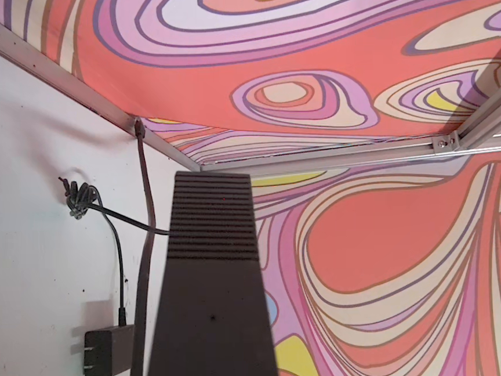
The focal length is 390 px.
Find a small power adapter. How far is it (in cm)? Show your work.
Location: (108, 344)
Edge pixels: (83, 351), (132, 351)
Span in the image = 132 − 83 = 49 px
Actual span ≈ 4.5 cm
Distance from the camera = focal length × actual span ÷ span in the image = 390 × 4.5 ÷ 49 = 35.8 cm
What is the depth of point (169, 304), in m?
0.075
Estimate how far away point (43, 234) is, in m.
0.297
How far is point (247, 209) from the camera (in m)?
0.102
